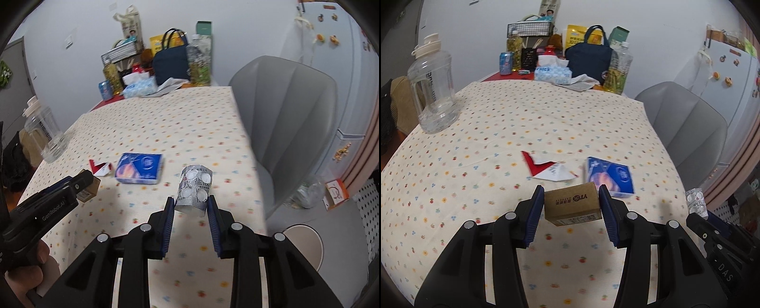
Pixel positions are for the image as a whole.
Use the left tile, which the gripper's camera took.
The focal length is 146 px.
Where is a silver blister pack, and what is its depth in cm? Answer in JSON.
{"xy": [195, 190], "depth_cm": 12.2}
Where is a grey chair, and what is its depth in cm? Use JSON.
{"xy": [286, 118], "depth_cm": 42.5}
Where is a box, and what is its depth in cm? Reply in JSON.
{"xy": [89, 188], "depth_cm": 15.2}
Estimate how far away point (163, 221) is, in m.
0.086
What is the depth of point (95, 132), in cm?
38.4
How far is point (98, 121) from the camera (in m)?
0.447
